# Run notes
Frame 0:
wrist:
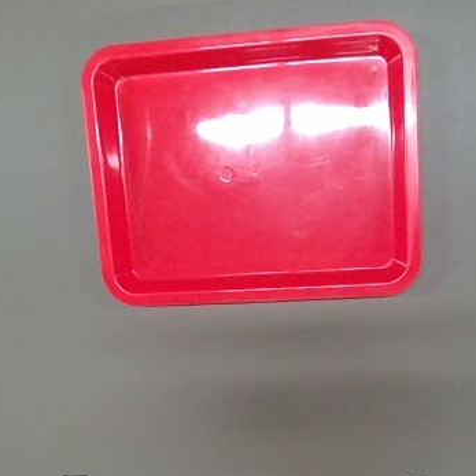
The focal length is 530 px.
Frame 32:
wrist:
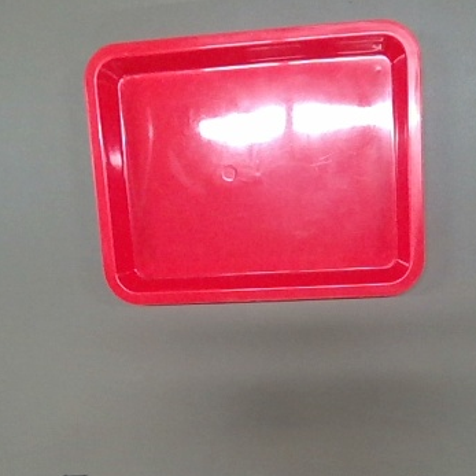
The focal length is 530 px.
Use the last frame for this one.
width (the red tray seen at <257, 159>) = 33.1 cm
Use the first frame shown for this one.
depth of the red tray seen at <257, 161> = 55.5 cm
